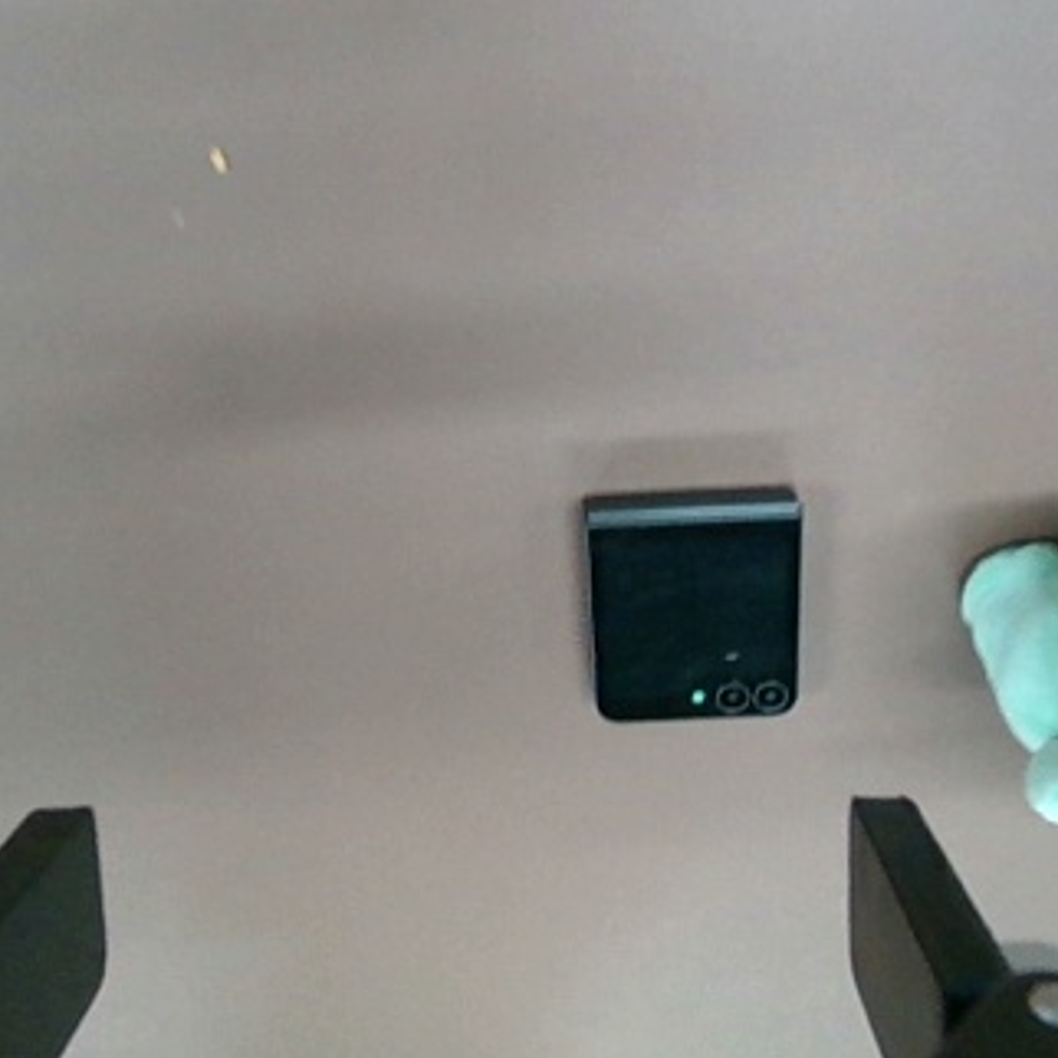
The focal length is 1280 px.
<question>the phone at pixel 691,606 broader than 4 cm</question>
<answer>yes</answer>
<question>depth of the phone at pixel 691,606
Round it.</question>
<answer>43 cm</answer>
